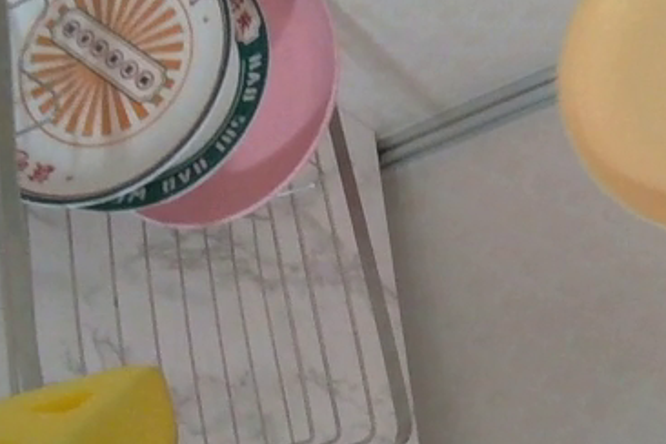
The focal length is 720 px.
to line up with the white plate near (121, 39), should the gripper go left or right?

Left

Is the white plate near (121, 39) sitting left or right of the pink plate near (292, 121) in the photo?

Left

Which vertical direction in the frame gets the pink plate near (292, 121) over to the white plate near (121, 39)?

Up

